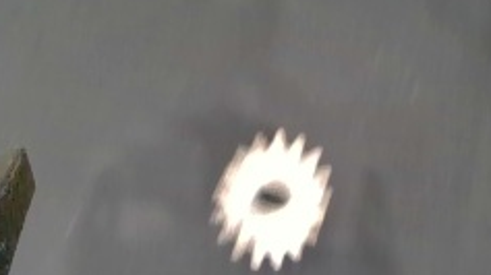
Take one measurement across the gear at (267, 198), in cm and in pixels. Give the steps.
Actual span ≈ 4.2 cm
Endpoints: (220, 183), (322, 217)
Apparent span = √((322 - 220)² + (217 - 183)²) = 108 px
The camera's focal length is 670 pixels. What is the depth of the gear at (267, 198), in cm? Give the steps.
Distance = focal length × actual span / apparent span = 670 × 4.2 / 108 = 26.1 cm
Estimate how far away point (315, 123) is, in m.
0.281
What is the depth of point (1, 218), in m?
0.109
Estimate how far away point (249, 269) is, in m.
0.286
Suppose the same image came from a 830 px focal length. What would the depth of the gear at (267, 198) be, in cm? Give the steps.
Distance = focal length × actual span / apparent span = 830 × 4.2 / 108 = 32.3 cm
